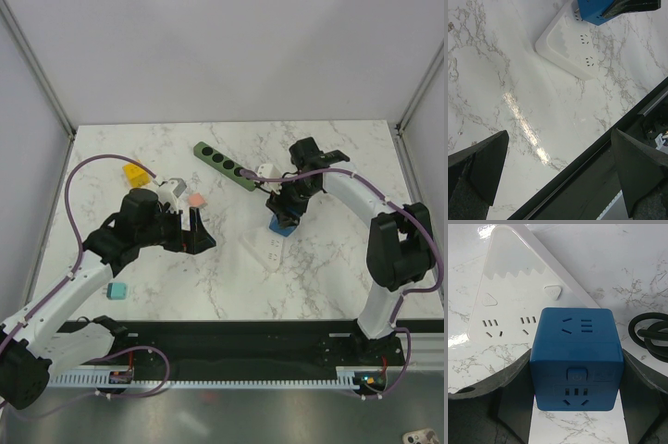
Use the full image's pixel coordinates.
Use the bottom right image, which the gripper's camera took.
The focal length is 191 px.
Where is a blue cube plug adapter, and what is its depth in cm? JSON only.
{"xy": [577, 356], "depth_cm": 11.8}
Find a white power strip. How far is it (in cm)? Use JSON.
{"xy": [513, 283], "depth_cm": 17.3}
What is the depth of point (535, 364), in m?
0.116
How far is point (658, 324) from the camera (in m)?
0.197
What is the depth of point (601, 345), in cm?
12.6
